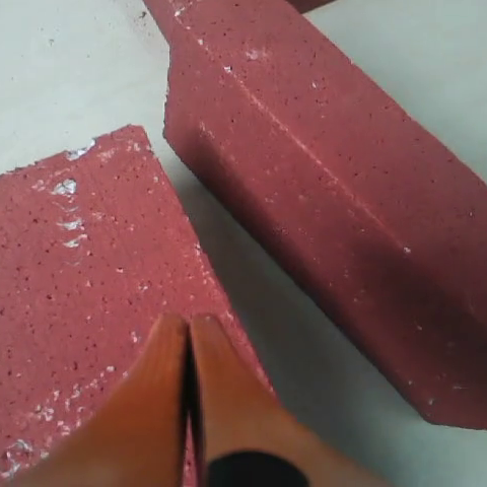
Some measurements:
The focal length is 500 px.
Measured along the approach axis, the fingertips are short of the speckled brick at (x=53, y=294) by 0.08 m.
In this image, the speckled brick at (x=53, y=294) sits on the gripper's left.
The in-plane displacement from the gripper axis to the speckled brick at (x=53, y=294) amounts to 0.06 m to the left and 0.03 m down.
